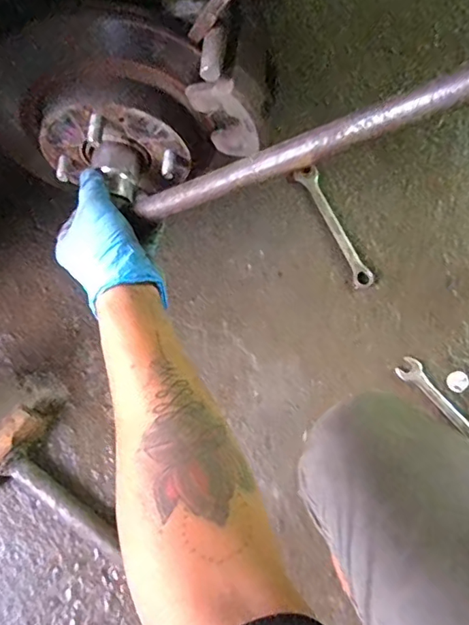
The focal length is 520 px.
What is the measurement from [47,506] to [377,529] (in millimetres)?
450

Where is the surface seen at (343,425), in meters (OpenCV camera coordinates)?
(0.100, 0.103, 0.480)

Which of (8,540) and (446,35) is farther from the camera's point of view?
(8,540)

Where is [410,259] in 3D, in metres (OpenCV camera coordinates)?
(0.269, -0.082, 0.808)

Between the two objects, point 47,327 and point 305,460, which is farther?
point 47,327

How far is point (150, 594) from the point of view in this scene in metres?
0.266

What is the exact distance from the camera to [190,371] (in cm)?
36.0

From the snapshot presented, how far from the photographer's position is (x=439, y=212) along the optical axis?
0.834 metres

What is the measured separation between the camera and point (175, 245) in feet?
2.607

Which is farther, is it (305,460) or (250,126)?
(305,460)

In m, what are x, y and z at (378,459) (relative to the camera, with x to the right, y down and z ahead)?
(0.124, 0.127, 0.451)

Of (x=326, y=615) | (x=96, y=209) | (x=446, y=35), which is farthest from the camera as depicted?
(x=326, y=615)

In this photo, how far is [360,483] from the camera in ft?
1.474

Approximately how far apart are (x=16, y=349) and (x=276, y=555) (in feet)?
1.964

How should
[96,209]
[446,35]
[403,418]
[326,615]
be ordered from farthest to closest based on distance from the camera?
[326,615]
[446,35]
[403,418]
[96,209]

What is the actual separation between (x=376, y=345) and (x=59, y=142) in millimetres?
519

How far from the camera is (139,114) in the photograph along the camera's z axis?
1.379 feet

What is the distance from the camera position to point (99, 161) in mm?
456

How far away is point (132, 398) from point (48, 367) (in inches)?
19.08

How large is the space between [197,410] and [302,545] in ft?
1.477

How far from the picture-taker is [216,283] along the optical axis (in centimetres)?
79.2

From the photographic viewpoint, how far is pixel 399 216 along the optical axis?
829 mm

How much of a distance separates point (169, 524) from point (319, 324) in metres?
0.540
